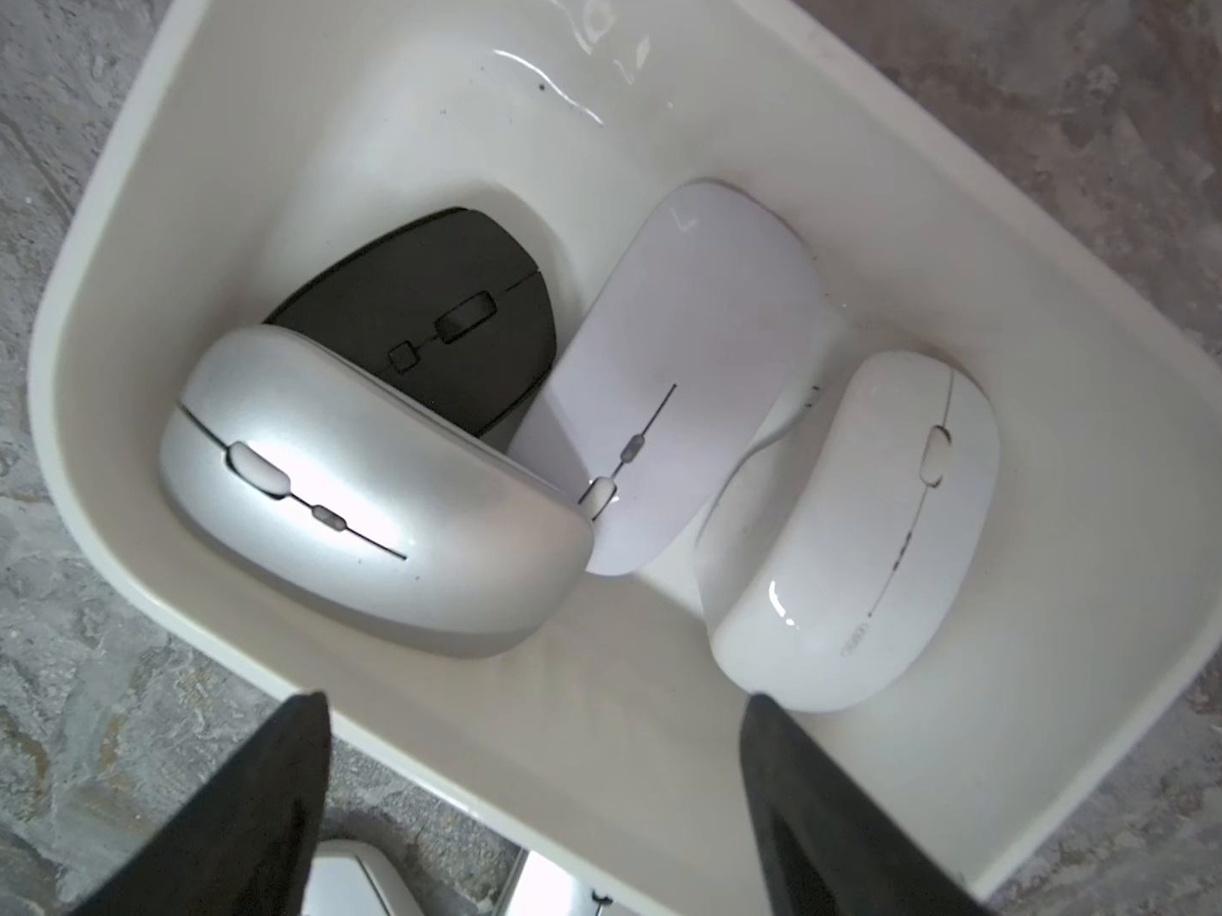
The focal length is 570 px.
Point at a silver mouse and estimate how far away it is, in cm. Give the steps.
Location: (410, 535)
Edge pixels: (181, 394), (548, 616)
Span in the image = sqrt((548 - 181)**2 + (616 - 394)**2) = 429 px
Actual span ~ 10.3 cm
Depth = focal length * actual span / span in the image = 570 * 10.3 / 429 = 13.7 cm
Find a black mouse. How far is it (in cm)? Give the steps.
Location: (427, 307)
Edge pixels: (352, 254), (551, 364)
Span in the image = sqrt((551 - 352)**2 + (364 - 254)**2) = 227 px
Actual span ~ 6.0 cm
Depth = focal length * actual span / span in the image = 570 * 6.0 / 227 = 15.1 cm
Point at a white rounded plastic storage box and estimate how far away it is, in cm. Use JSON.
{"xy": [530, 59], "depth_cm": 16.1}
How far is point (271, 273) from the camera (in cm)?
17.6
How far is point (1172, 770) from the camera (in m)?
0.209
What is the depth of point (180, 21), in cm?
10.3
